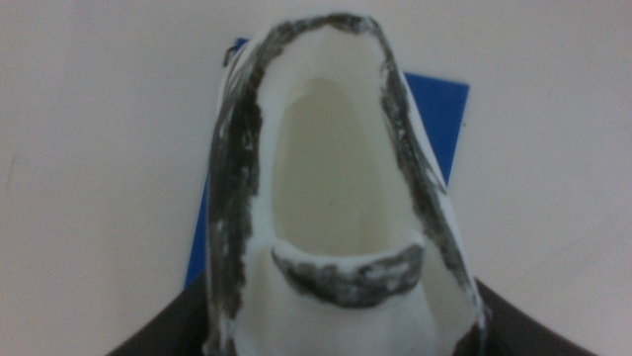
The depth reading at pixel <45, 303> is 0.21 m.
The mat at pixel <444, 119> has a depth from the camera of 0.20 m.
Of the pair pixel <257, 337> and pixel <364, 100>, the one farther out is pixel <364, 100>.
